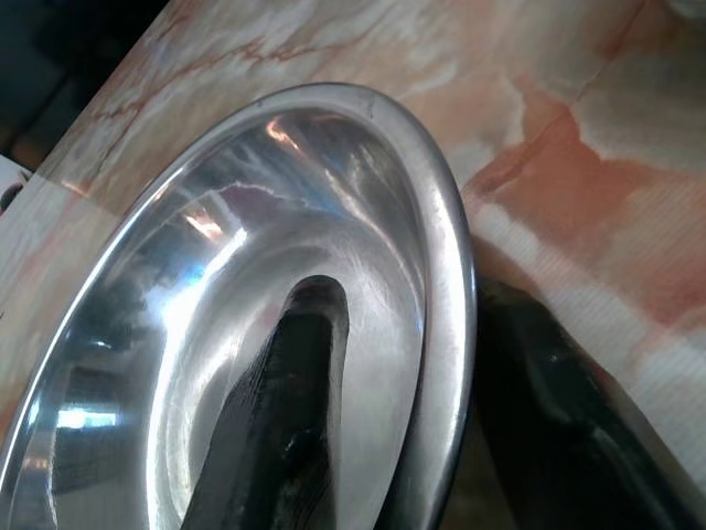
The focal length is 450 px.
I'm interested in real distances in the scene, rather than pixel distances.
straight-line distance the spot at pixel (152,317) to the spot at pixel (517,38) = 7.1 inches
closer to camera (the spot at pixel (453,133) vs the spot at pixel (684,53)) = the spot at pixel (684,53)
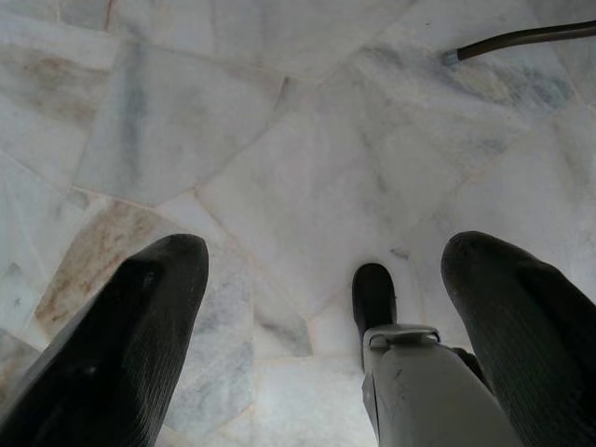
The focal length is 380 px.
straight-line distance the spot at pixel (24,354) to the spot at pixel (345,184) = 26.4 inches
